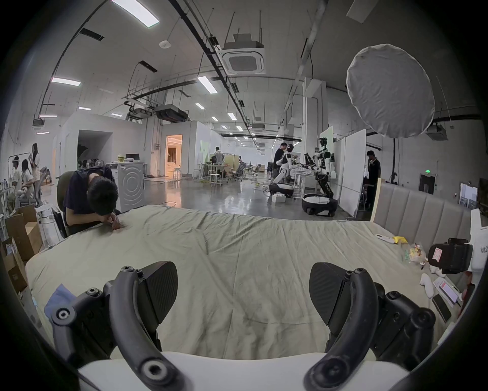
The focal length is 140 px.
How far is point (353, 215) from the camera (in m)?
2.326
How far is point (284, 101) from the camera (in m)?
6.112
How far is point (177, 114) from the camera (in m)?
5.780
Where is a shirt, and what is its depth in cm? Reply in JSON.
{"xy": [278, 155], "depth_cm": 421.9}
